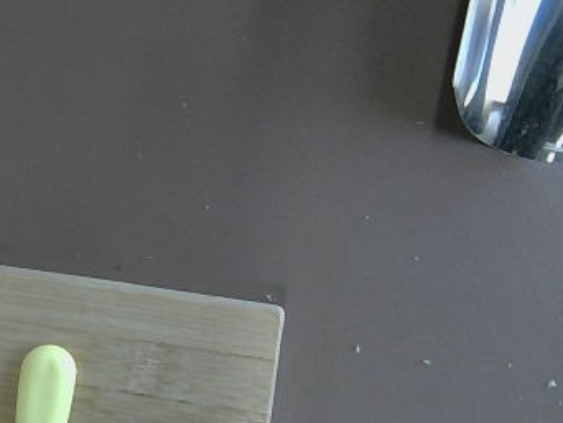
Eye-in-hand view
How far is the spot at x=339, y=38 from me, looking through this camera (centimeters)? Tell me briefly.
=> The camera sees the spot at x=339, y=38 at a depth of 32.0 cm.
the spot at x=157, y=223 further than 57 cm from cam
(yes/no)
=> No
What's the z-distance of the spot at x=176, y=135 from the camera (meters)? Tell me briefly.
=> From the lens, the spot at x=176, y=135 is about 0.321 m away.
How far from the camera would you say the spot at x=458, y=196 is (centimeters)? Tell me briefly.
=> The distance from the camera to the spot at x=458, y=196 is 32.2 cm.
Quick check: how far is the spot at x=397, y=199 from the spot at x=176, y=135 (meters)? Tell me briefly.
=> The spot at x=397, y=199 and the spot at x=176, y=135 sit about 0.097 m from each other.
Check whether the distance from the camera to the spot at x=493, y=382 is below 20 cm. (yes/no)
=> No
